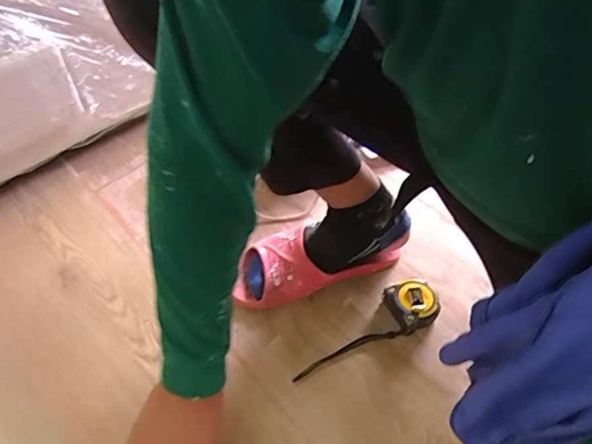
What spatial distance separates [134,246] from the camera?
0.805 meters

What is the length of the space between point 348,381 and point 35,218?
60.2 centimetres

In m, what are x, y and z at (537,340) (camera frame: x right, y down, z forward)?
(0.135, 0.066, 0.274)

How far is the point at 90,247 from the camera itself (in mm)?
806

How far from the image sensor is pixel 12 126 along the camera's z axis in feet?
2.539

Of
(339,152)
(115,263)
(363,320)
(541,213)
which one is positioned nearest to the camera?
(541,213)

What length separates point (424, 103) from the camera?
0.974ft

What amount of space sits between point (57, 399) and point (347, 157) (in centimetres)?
49.4

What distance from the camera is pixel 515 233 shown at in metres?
0.393

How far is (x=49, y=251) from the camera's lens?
0.801 meters

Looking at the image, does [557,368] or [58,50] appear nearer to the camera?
[557,368]

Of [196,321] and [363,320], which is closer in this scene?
[196,321]

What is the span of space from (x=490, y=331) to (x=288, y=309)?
0.422 meters

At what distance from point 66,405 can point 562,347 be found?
0.604 m

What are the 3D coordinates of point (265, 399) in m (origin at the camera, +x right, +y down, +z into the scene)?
(-0.039, 0.229, 0.632)

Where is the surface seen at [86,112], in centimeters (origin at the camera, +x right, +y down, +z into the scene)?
(-36.3, -18.9, 85.1)

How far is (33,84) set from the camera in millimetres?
759

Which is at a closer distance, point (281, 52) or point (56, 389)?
point (281, 52)

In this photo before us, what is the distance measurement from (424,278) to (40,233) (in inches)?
25.05

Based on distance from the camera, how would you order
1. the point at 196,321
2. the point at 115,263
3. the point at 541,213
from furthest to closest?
the point at 115,263
the point at 196,321
the point at 541,213

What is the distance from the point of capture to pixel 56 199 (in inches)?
35.05

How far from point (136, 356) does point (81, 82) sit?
45.7 centimetres

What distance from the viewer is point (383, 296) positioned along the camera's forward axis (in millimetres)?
716
